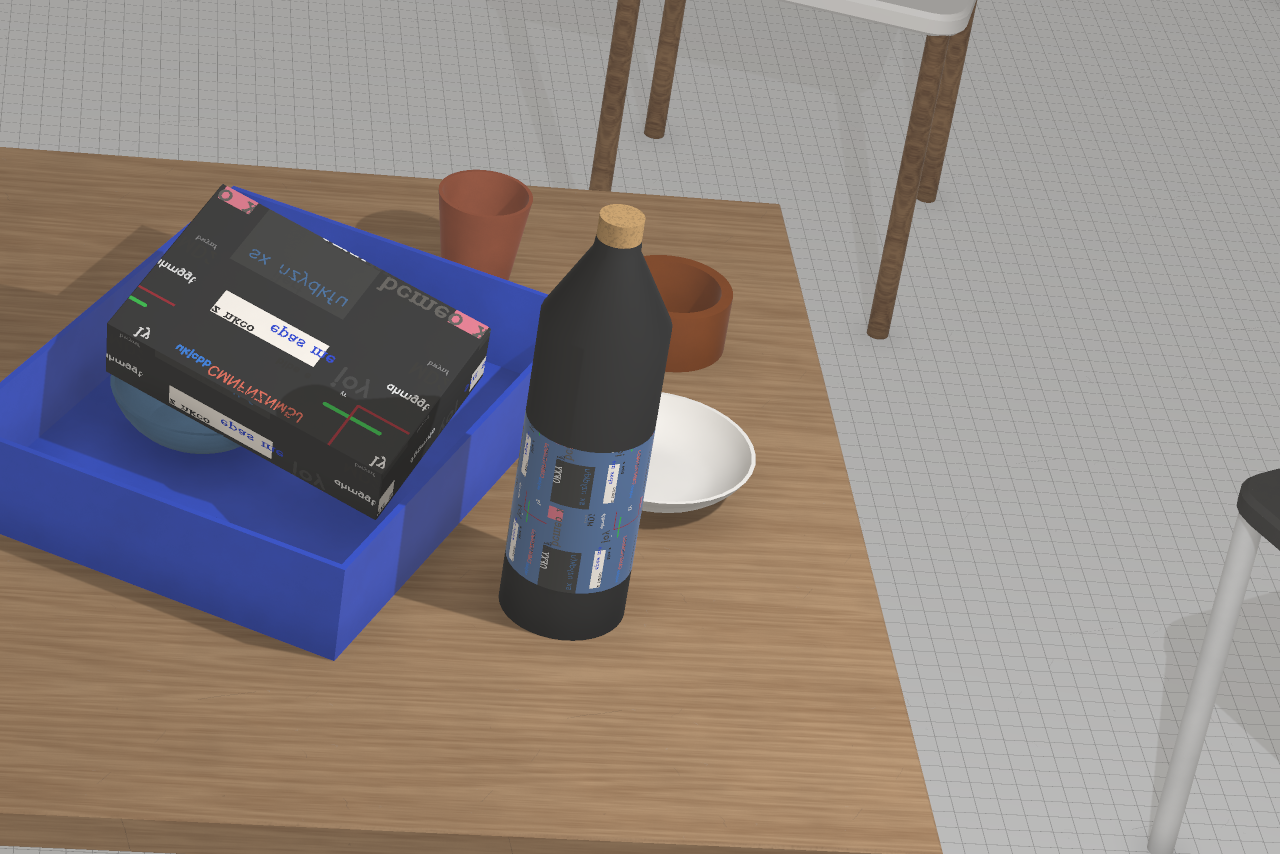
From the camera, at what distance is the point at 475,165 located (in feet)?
16.357

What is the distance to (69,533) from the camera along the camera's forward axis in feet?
8.380

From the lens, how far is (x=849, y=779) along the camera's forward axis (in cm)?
248.3

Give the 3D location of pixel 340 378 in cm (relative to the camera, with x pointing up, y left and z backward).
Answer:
(3.4, 20.8, -261.6)

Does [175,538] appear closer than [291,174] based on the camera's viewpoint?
Yes

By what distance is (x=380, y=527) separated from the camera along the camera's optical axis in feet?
8.263

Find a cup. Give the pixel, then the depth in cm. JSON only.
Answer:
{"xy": [483, 219], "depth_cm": 287.5}

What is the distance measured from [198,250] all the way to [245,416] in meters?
0.133

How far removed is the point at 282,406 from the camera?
259.6 centimetres

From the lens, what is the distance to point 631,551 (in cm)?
256.0

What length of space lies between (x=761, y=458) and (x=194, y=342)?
1.460 ft

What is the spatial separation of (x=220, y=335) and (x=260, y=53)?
2591mm

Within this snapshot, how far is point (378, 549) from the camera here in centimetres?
252.2

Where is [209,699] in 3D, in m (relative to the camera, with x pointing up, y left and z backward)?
(-0.178, 0.281, -2.459)

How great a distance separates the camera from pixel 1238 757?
13.512ft

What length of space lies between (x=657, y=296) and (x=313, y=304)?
0.303 metres

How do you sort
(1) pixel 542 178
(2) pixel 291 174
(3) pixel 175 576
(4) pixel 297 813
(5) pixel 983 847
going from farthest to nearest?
(1) pixel 542 178
(5) pixel 983 847
(2) pixel 291 174
(3) pixel 175 576
(4) pixel 297 813

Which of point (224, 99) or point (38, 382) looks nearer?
point (38, 382)
